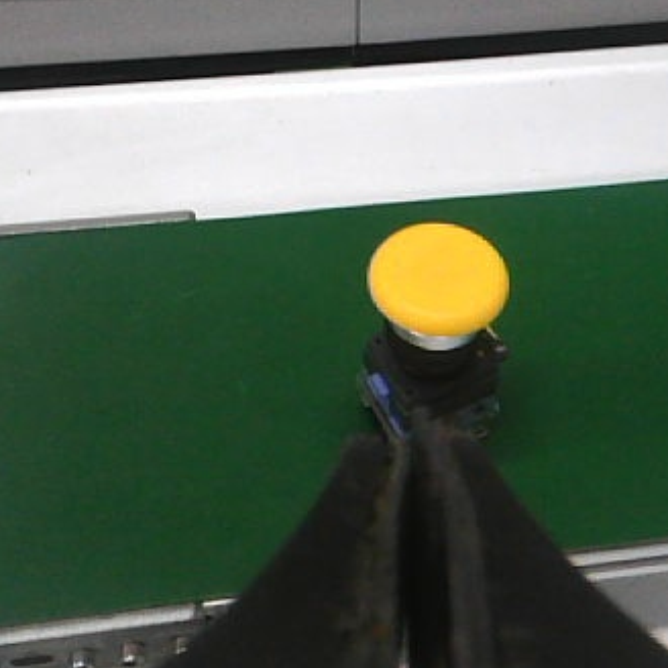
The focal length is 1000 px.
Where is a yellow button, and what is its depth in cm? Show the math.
Position in the image: (438, 280)
Endpoints: (369, 279), (508, 279)
Size in the image = 508 - 369 = 139 px
Real size ~ 3.8 cm
Distance = focal length * real size / size in the image = 1000 * 3.8 / 139 = 27.3 cm
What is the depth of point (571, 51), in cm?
57.3
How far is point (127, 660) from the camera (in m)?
0.282
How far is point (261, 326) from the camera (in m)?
0.348
